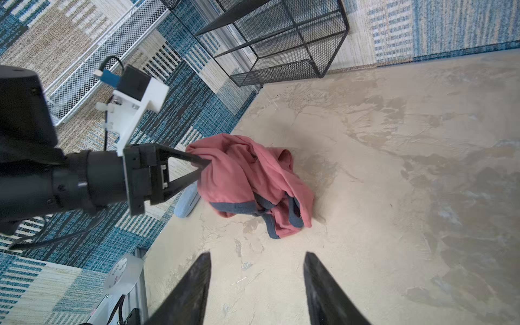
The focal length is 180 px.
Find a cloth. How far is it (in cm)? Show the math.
Position in the image: (250, 183)
Edges: (203, 169), (312, 204)
Span in pixels = sqrt((312 - 203)^2 + (204 - 169)^2) = 114 px
Physical span: about 18.4 cm
Depth = focal length * physical span / span in pixels = 180 * 18.4 / 114 = 29.1 cm
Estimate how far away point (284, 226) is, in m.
0.304
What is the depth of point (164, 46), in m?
0.555
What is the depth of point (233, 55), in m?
0.679
